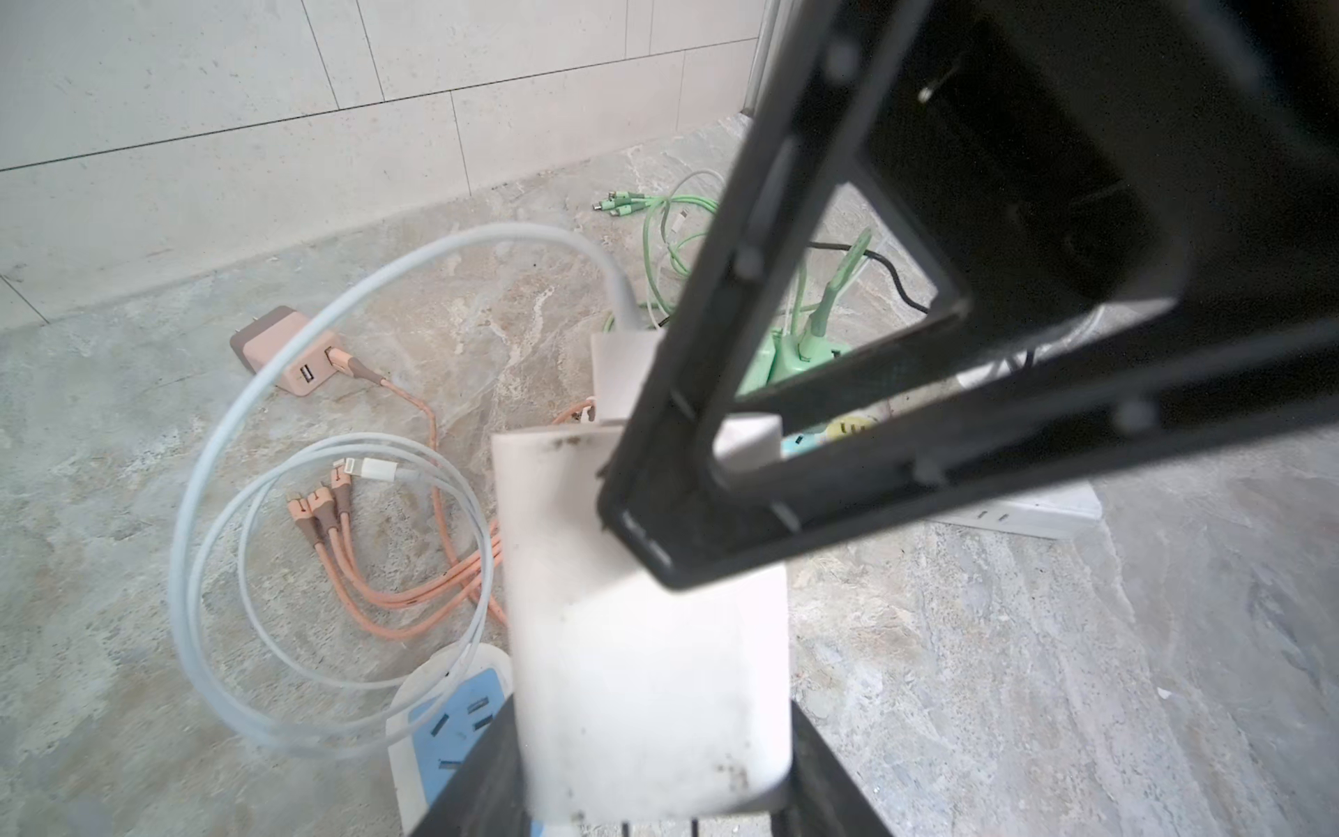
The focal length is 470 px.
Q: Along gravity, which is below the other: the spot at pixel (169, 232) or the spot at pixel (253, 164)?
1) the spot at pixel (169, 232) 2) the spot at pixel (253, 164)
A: 1
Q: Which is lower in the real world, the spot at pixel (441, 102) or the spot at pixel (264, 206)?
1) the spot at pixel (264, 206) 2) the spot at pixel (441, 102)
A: 1
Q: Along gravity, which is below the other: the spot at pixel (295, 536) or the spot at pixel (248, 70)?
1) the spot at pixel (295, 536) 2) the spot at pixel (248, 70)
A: 1
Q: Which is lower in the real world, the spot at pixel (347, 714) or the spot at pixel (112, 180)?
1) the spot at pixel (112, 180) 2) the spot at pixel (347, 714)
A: 2
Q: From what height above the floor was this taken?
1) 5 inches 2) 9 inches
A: 2
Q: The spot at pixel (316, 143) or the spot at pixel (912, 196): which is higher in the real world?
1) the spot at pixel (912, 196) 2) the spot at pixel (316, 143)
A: 1
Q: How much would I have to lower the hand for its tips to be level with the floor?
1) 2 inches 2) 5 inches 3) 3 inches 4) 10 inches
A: 2
